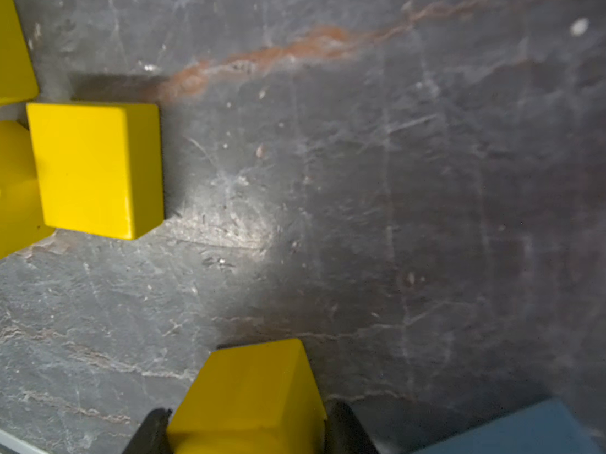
The point at column 43, row 254 is at a depth of 4.5 in.
The Euclidean distance from the point at column 488, row 146 to the point at column 43, row 254 measures 5.2 in.
The camera sees the point at column 83, row 401 at a depth of 5.2 in.
The distance of the point at column 83, row 401 from the point at column 596, row 397 is about 6.2 in.
